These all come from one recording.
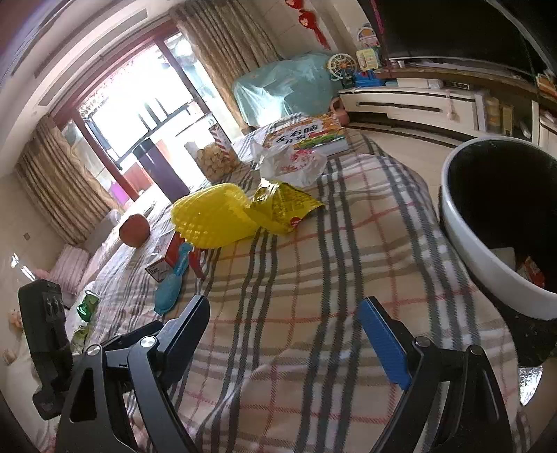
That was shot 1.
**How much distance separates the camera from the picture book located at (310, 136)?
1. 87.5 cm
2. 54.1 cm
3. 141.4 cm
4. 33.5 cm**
4. 33.5 cm

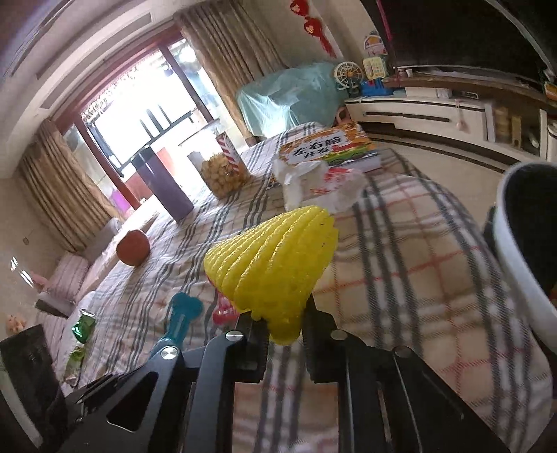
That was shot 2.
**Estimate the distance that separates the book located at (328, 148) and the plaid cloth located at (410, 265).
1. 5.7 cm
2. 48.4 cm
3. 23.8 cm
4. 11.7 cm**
3. 23.8 cm

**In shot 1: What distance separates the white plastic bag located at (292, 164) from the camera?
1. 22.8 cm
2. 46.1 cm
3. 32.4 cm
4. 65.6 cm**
1. 22.8 cm

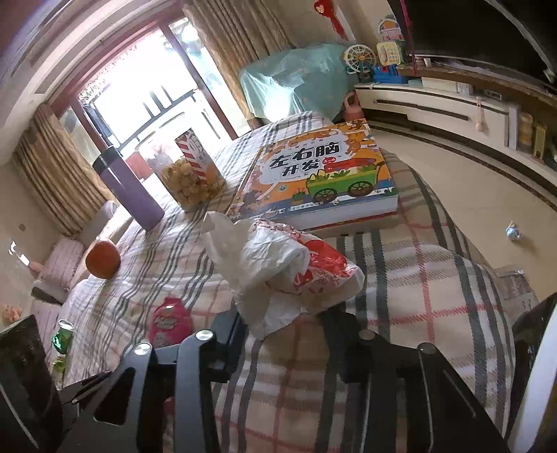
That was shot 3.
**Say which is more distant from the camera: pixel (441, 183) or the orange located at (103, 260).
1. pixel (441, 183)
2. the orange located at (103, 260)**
1. pixel (441, 183)

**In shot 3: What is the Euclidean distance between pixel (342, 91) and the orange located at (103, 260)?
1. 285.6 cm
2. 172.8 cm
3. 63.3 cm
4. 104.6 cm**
2. 172.8 cm

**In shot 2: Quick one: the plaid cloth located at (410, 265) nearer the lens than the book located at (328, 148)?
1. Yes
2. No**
1. Yes

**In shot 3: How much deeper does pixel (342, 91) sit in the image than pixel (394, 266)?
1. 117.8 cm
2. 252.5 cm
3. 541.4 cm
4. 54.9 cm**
1. 117.8 cm

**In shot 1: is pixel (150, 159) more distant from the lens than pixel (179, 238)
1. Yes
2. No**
1. Yes

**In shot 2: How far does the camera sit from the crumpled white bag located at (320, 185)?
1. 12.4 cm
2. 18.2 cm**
2. 18.2 cm

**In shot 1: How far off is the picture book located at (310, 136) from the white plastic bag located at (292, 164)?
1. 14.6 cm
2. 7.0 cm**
1. 14.6 cm

